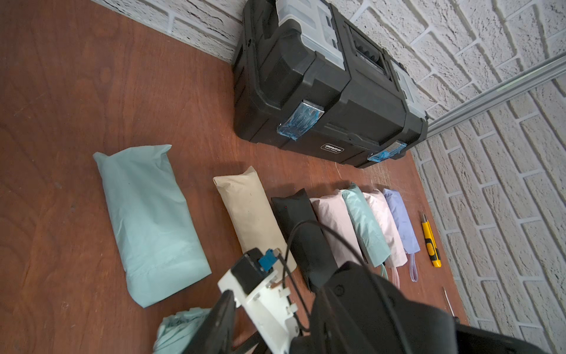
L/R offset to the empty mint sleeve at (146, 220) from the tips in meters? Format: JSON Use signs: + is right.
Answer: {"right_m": -0.154}
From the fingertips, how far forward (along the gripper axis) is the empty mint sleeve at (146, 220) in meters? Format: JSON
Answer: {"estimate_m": 0.126}
